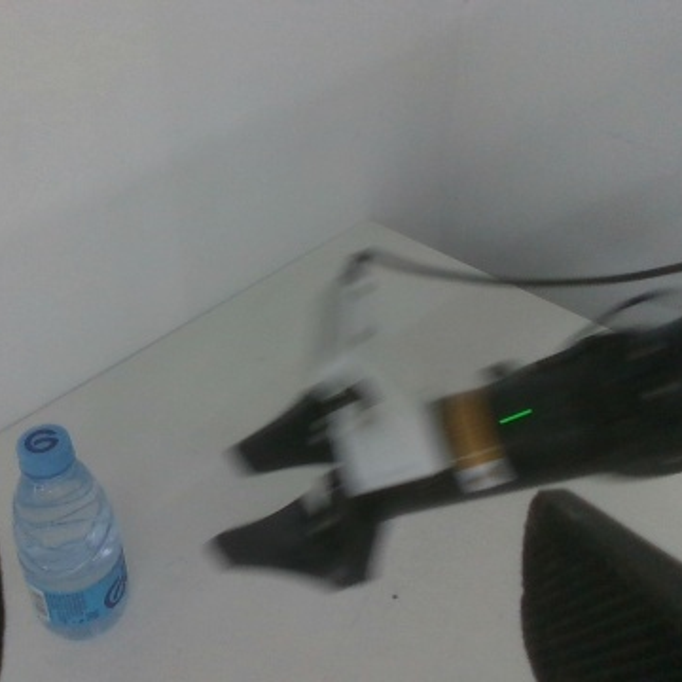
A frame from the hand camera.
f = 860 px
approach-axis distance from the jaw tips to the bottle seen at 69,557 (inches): 12.8
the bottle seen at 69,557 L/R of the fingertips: left
